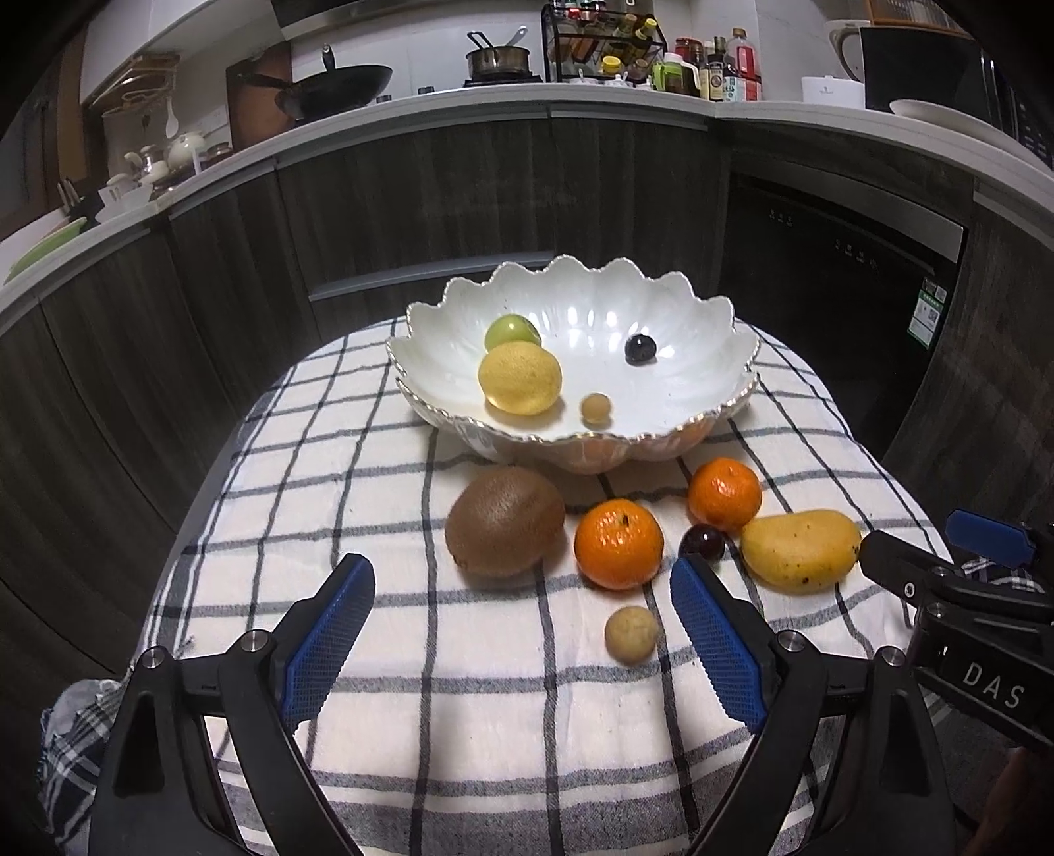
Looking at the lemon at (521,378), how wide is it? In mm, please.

60 millimeters

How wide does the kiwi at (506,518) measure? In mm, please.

51 millimeters

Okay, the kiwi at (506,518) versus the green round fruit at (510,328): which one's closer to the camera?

the kiwi

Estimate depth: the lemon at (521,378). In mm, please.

272 millimeters

